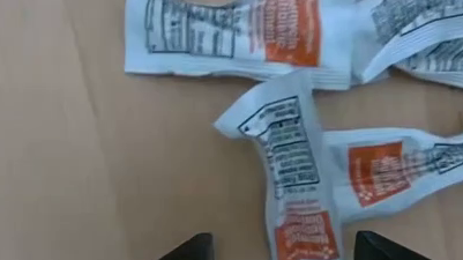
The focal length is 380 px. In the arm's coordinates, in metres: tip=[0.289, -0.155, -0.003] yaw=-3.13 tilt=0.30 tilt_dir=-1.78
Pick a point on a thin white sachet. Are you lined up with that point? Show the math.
Thin white sachet: at (276, 31)
Where the gripper would land: (282, 246)
Error right in the picture ≈ -0.003 m
Error up in the picture ≈ 0.058 m
Picture right, in the arm's axes = (cos(yaw), sin(yaw)) = (cos(-3.13), sin(-3.13)) = (-1.000, -0.012)
Picture up, in the arm's axes = (-sin(yaw), cos(yaw)) = (0.012, -1.000)
Move = error right × picture right + error up × picture up = -0.003 × (-1.000, -0.012) + 0.058 × (0.012, -1.000) = (0.004, -0.058) m
New position = tip + move = (0.289, -0.155) + (0.004, -0.058) = (0.293, -0.213) m
Distance to move = √(0.004² + (-0.058)²) = 0.058 m
Lined up (within 0.02 m)? 0.058 ≥ 0.02, so no
